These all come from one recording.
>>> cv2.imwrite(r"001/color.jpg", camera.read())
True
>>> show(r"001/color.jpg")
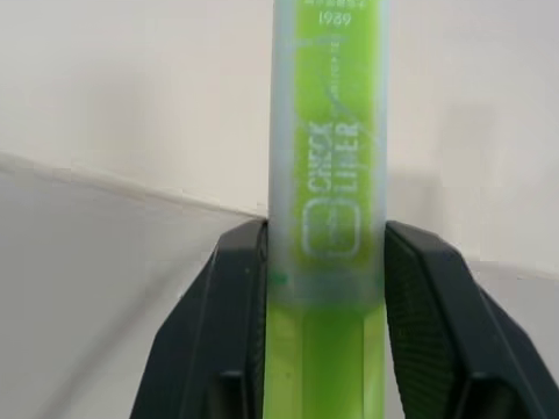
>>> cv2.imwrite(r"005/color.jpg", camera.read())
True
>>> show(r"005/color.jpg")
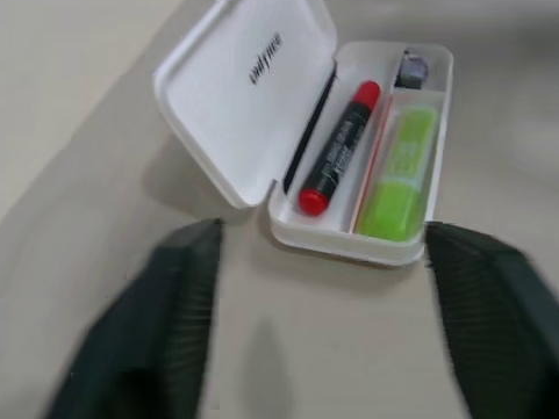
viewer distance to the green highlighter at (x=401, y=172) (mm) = 253
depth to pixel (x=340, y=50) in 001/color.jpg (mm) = 91
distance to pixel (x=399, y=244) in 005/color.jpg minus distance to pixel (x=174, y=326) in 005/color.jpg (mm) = 156
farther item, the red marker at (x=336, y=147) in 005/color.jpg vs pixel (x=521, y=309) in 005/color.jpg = red marker at (x=336, y=147) in 005/color.jpg
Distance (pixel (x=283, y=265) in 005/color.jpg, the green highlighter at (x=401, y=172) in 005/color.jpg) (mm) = 83
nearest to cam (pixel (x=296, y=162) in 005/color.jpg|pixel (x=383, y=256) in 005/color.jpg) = pixel (x=383, y=256) in 005/color.jpg
